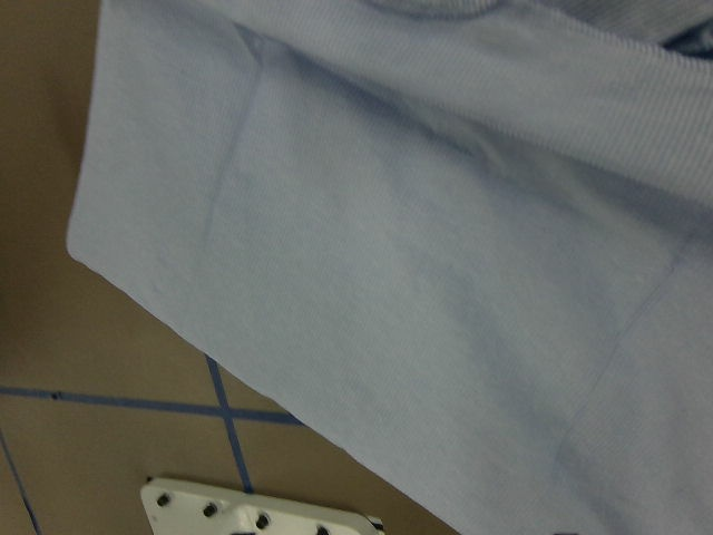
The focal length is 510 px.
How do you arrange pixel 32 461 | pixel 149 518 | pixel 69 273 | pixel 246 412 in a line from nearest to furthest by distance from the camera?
pixel 246 412 → pixel 69 273 → pixel 149 518 → pixel 32 461

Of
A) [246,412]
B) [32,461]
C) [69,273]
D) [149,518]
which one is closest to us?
[246,412]

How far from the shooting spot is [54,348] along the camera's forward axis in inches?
20.16

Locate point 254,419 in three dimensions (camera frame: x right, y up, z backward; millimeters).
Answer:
(-84, -124, -417)

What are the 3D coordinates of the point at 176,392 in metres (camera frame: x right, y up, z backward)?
(-0.158, -0.111, -0.449)

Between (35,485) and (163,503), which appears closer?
(163,503)

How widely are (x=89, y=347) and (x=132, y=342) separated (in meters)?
0.062

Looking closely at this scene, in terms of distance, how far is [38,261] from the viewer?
0.482 m

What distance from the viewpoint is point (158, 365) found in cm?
44.8

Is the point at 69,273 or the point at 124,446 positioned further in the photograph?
the point at 124,446

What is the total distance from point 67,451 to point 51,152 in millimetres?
330

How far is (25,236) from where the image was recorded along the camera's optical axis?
0.481 metres

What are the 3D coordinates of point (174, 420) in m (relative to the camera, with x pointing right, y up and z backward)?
(-0.164, -0.139, -0.461)

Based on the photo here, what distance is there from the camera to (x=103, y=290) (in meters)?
0.451

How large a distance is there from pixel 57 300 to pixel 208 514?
0.244m

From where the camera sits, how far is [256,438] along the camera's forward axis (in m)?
0.423

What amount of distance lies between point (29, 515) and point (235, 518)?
14.94 inches

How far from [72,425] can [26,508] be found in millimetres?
215

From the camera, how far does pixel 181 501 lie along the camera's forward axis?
47.8cm

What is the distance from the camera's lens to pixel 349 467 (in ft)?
1.268

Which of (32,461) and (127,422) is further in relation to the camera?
(32,461)

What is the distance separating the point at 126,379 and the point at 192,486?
0.380ft

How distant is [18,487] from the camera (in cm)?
63.8
